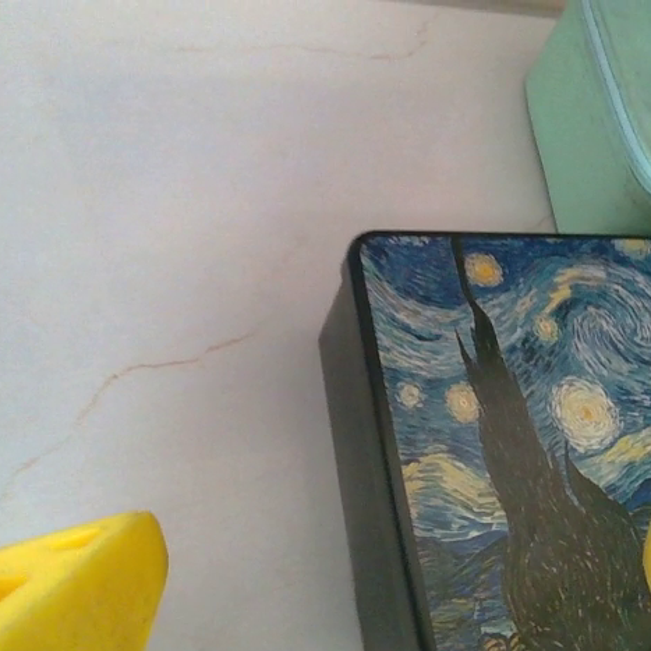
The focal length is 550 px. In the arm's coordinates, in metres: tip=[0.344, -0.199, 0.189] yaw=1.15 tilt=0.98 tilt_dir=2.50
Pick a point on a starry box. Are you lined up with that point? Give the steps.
Starry box: at (535, 389)
Going straight down, the gripper lands at: (280, 595)
Error right in the picture ≈ 0.083 m
Error up in the picture ≈ 0.071 m
Picture right, in the arm's axes = (cos(yaw), sin(yaw)) = (cos(1.15), sin(1.15)) = (0.408, 0.913)
Picture up, in the arm's axes = (-sin(yaw), cos(yaw)) = (-0.913, 0.408)
Move = error right * picture right + error up * picture up = 0.083 * (0.408, 0.913) + 0.071 * (-0.913, 0.408) = (-0.031, 0.105) m
New position = tip + move = (0.344, -0.199) + (-0.031, 0.105) = (0.313, -0.094) m
Length of the move = sqrt((-0.031)^2 + 0.105^2) = 0.109 m
Lined up (within 0.02 m)? 0.109 >= 0.02, so no
